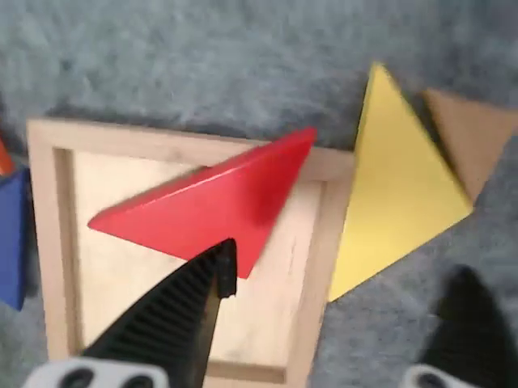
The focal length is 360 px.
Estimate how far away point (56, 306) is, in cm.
16.2
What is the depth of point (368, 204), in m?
0.15
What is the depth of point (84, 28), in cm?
13.2
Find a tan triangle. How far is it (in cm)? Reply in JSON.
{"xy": [475, 129], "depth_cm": 13.7}
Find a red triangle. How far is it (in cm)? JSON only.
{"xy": [232, 200], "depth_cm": 14.1}
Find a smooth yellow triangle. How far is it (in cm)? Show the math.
Pixel: (407, 196)
Edges: (354, 182), (470, 202)
Span in pixels = √((470 - 354)² + (202 - 182)²) = 118 px
Actual span ≈ 4.8 cm
Distance from the camera = focal length · actual span / span in pixels = 360 · 4.8 / 118 = 14.6 cm
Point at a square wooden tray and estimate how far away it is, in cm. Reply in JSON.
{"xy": [89, 166], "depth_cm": 14.8}
